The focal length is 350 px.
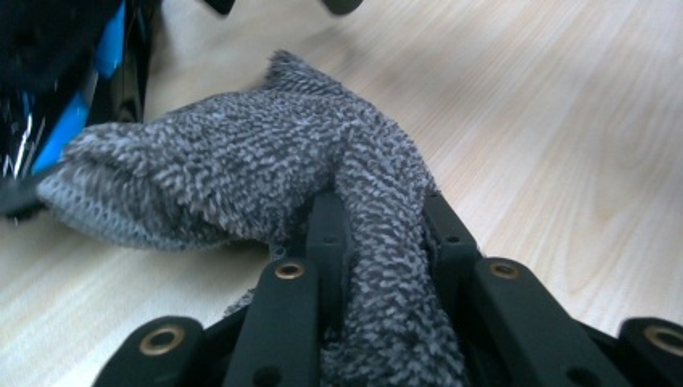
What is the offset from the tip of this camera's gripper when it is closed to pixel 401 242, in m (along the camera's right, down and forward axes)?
(0.004, 0.004, -0.034)

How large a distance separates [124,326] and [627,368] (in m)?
0.132

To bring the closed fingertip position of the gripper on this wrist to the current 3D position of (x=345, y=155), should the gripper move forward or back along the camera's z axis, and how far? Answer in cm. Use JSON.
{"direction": "back", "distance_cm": 1.8}

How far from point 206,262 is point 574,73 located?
0.232 meters

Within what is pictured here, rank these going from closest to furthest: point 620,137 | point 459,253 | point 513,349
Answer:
point 513,349
point 459,253
point 620,137

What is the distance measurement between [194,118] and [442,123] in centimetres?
12.6

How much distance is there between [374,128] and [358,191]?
0.082ft

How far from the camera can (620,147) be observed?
19.0 cm

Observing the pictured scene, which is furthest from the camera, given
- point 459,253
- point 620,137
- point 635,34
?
point 635,34

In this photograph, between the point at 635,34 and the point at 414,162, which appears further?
the point at 635,34

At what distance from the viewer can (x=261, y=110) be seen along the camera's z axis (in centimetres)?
9.5

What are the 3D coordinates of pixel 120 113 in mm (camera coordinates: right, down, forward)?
(-81, -29, 126)

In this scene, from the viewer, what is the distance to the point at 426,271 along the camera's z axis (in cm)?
7.8

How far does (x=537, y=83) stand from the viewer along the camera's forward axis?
203mm

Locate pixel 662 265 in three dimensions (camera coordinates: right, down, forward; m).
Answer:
(0.147, 0.033, 0.159)

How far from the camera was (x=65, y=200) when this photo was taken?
77 millimetres

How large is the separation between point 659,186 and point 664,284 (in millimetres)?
56

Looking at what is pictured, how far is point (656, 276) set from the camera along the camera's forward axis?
0.511 ft

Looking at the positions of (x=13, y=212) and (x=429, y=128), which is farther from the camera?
(x=429, y=128)

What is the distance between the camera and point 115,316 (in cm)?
11.6

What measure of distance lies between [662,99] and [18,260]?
1.094 feet

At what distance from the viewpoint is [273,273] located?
0.228 feet

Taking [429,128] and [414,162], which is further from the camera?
[429,128]

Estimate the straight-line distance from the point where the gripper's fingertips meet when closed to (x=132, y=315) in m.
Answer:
0.087

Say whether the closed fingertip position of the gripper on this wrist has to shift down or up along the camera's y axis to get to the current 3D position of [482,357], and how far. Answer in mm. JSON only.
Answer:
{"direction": "down", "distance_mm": 23}

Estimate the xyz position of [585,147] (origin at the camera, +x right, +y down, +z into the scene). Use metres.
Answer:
(0.130, -0.025, 0.186)

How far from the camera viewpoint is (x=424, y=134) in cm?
17.2
